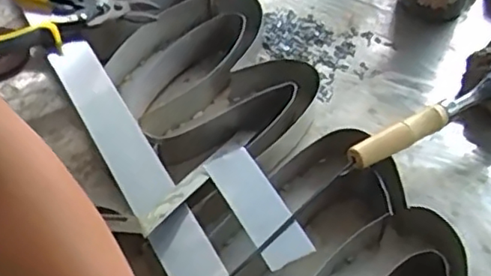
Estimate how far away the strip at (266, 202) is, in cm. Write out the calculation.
Opposite edges: (224, 154), (294, 260)
Real size: about 13.3 cm
Apparent size = sqrt((294 - 224)^2 + (260 - 154)^2) = 127 px
Focal length: about 600 px
Distance = focal length * real size / apparent size = 600 * 13.3 / 127 = 62.8 cm
